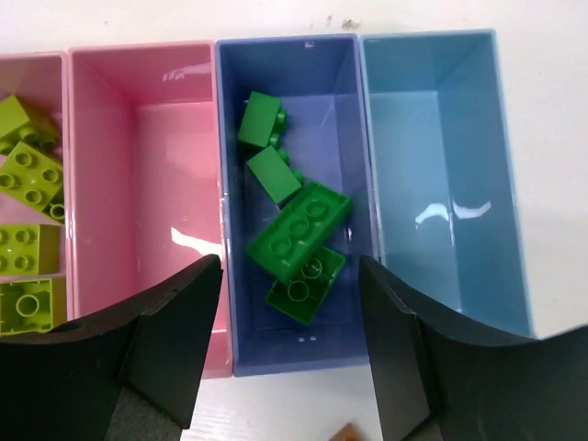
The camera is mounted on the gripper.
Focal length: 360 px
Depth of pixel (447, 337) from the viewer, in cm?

6.6 cm

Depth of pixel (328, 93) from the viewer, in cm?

24.9 cm

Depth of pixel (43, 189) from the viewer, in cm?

21.6 cm

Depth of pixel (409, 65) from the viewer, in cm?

21.9 cm

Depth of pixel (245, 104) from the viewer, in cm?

24.0 cm

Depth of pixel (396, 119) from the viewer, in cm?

25.4 cm

